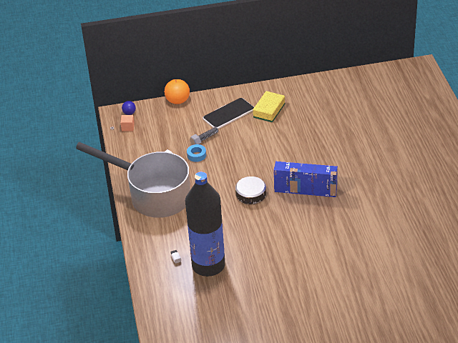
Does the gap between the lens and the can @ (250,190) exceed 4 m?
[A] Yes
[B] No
[B]
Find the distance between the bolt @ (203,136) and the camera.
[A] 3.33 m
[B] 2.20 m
[A]
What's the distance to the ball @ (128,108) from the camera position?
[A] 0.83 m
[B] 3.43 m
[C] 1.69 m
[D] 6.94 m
[B]
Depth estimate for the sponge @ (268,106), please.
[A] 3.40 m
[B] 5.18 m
[A]
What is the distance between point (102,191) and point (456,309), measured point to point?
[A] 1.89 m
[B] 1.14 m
[A]
